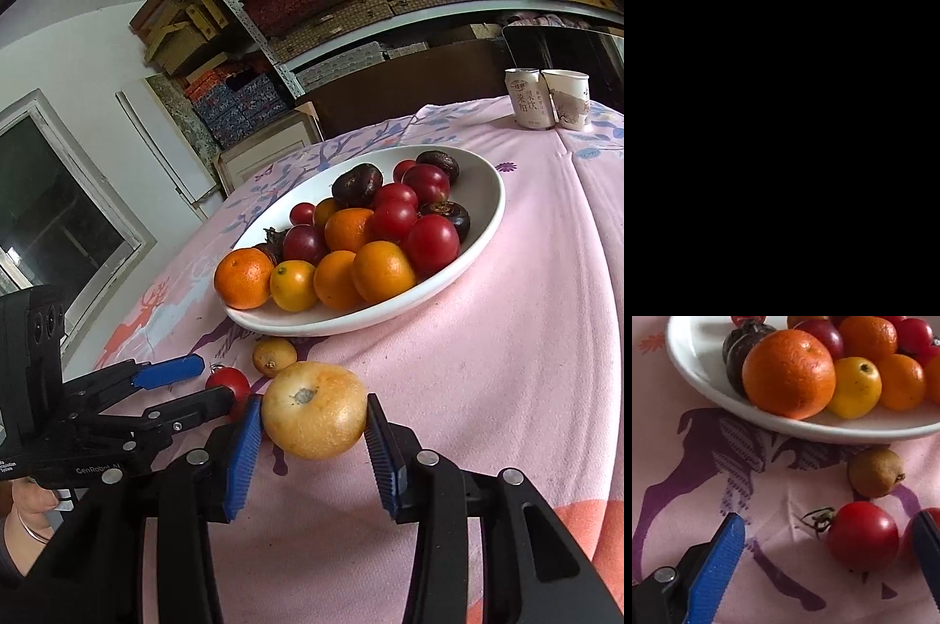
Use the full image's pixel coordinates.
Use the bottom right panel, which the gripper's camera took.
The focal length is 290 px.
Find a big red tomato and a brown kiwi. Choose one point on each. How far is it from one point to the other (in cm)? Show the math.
Big red tomato: pixel (862, 536), depth ~ 11.4 cm
Brown kiwi: pixel (875, 473), depth ~ 14.0 cm
Offset in the image plane ~ 2.5 cm
Depth offset = 14.0 - 11.4 = 2.6 cm
Distance = sqrt(offset in the image plane**2 + depth offset**2) = sqrt(2.5**2 + 2.6**2) = 3.6 cm
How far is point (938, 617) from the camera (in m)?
0.115
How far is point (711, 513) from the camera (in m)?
0.134
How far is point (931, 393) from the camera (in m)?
0.181
